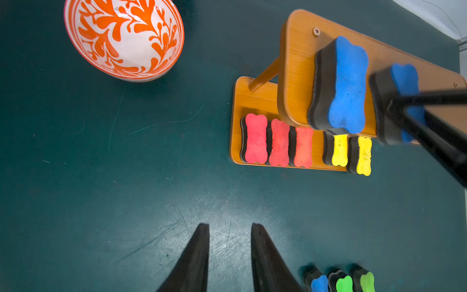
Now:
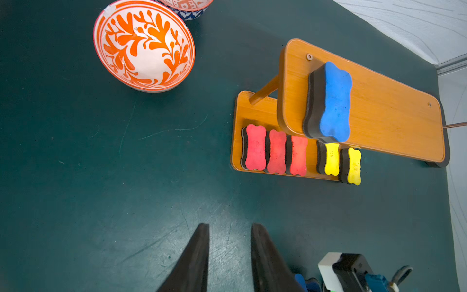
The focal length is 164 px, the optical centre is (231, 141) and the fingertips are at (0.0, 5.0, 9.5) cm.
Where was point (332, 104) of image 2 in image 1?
[343, 89]
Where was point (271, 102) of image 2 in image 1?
[272, 88]
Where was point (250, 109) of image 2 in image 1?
[250, 97]
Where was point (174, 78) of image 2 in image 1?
[163, 65]
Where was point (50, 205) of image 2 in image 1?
[38, 207]
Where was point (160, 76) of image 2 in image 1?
[148, 63]
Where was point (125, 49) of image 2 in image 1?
[106, 33]
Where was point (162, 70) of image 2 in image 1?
[150, 56]
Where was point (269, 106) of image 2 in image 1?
[270, 93]
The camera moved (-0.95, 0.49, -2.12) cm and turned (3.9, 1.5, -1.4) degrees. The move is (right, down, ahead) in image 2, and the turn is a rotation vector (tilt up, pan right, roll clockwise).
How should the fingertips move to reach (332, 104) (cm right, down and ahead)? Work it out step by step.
Match in image 1: (343, 89)
Lens distortion: small
With the camera's turn undone = (343, 89) rotated by (-3.9, -1.5, 1.4) degrees = (336, 104)
Disparity in x = 336 - 332 = 4 px, too small to triangulate
Depth by eye ≈ 15.0 cm
Right of the camera ≈ 9.3 cm
Down from the camera ≈ -3.1 cm
From the fingertips = (right, down, depth) - fingertips = (9.3, -3.1, 15.0) - (0.0, 5.0, 9.5) = (9.3, -8.1, 5.5) cm
Is that point where the fingertips would close? no
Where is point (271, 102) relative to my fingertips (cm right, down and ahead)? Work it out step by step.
Match in image 1: (272, 88)
Lens distortion: small
With the camera's turn undone = (272, 88) rotated by (-3.9, -1.5, 1.4) degrees = (268, 101)
Disparity in x = 268 - 271 = -3 px, too small to triangulate
Depth by eye ≈ 31.4 cm
Right of the camera ≈ 7.7 cm
Down from the camera ≈ -7.0 cm
From the fingertips = (right, down, depth) - fingertips = (7.7, -7.0, 31.4) - (0.0, 5.0, 9.5) = (7.7, -12.0, 21.9) cm
Is that point where the fingertips would close? no
